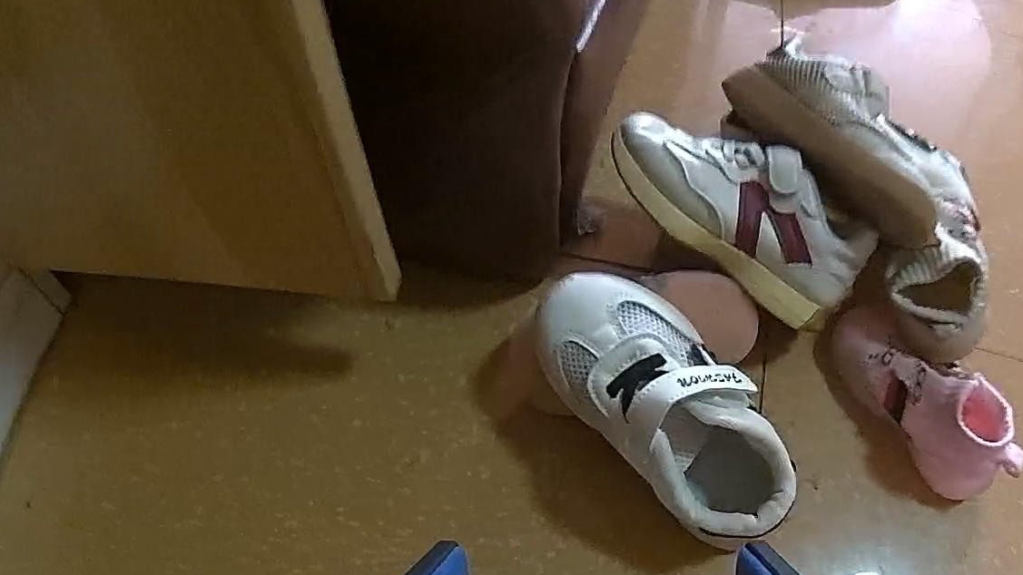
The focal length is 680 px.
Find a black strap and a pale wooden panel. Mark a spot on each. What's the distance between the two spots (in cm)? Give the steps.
Black strap: pixel (635, 381), depth ~ 29.7 cm
Pale wooden panel: pixel (111, 43), depth ~ 17.1 cm
Difference across the image ~ 22.4 cm
Depth difference = 29.7 - 17.1 = 12.6 cm
Straight-line distance = sqrt(difference across the image**2 + depth difference**2) = sqrt(22.4**2 + 12.6**2) = 25.7 cm
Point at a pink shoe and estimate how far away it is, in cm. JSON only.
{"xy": [937, 405], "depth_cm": 33.3}
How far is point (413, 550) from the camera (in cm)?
33.6
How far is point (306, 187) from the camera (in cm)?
24.4
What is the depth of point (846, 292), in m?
0.355
